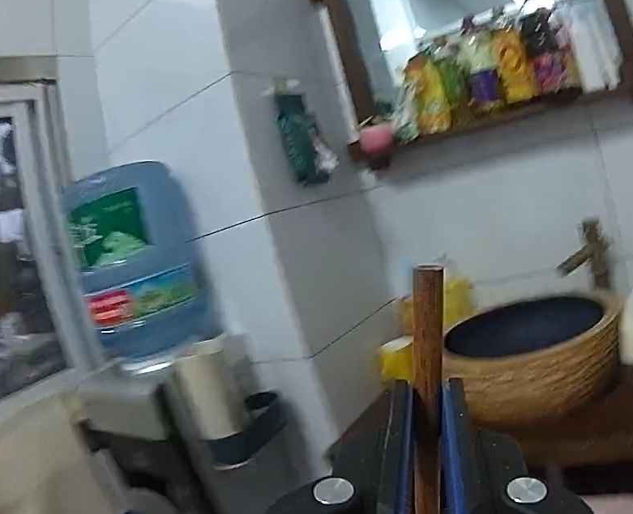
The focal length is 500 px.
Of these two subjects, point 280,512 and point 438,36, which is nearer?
point 280,512

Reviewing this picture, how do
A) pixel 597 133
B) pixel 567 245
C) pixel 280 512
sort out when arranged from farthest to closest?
1. pixel 567 245
2. pixel 597 133
3. pixel 280 512

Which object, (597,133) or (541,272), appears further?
(541,272)

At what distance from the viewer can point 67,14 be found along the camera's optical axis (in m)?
1.159

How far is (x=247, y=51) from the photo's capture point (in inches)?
39.44

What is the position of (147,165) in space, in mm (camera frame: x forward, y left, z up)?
(967, 351, 183)

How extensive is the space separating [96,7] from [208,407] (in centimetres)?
110.4

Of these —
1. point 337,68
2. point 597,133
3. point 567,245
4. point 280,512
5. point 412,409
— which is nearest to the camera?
point 280,512

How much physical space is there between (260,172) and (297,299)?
0.264 metres

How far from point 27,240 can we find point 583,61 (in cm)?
133.4

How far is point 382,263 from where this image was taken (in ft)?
4.225

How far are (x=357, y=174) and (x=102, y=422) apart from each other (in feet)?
2.835

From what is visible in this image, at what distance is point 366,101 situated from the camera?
1.214 m

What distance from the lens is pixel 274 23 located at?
1086mm

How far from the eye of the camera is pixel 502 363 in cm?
74.1

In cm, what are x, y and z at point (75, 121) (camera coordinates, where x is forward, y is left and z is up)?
(117.8, 65.2, 35.0)

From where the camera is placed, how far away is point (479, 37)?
0.970m

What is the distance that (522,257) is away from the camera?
109.6 cm

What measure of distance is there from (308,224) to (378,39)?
52.7 cm

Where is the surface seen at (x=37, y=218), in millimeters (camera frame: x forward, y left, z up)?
(1085, 693, 95)

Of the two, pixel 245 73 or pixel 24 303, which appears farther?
pixel 24 303

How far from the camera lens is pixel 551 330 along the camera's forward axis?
0.947 meters

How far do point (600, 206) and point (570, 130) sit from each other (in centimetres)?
18.3
